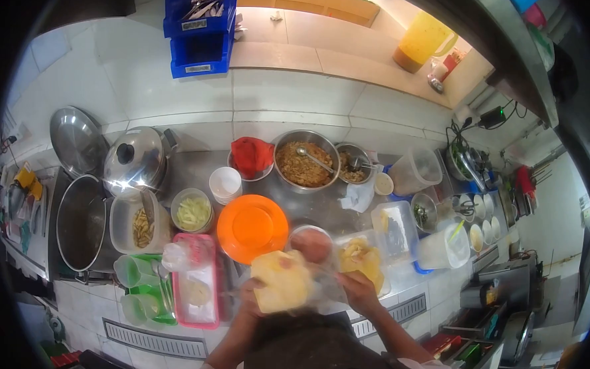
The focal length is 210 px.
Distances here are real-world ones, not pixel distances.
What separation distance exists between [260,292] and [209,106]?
55.8cm

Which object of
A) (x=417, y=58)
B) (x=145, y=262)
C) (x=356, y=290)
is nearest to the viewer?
(x=356, y=290)

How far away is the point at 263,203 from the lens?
1.888 feet

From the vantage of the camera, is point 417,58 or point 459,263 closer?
point 459,263

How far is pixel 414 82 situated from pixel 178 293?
3.730 feet

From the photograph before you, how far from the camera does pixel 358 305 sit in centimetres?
38.8

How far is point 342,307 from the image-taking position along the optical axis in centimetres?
55.9

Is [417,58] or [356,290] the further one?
[417,58]

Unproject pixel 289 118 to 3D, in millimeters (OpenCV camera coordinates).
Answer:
(-18, -215, 642)

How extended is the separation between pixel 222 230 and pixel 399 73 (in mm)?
856

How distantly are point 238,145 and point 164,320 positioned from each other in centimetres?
64.5

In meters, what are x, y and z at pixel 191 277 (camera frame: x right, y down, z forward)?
(-0.325, 0.286, 0.528)

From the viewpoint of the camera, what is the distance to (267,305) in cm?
41.0

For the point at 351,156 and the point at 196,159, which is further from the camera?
the point at 351,156

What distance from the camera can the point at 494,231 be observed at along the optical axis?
2.678 ft

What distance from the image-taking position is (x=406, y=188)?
0.739m

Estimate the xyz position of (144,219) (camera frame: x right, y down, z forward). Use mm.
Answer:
(-465, 105, 493)

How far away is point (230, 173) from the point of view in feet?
1.882

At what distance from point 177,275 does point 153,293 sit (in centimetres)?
11.5

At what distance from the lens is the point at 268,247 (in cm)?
54.2

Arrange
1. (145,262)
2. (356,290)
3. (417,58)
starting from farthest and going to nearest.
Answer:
(417,58) → (145,262) → (356,290)

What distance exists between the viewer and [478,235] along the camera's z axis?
2.574ft

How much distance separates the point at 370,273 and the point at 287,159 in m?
0.471
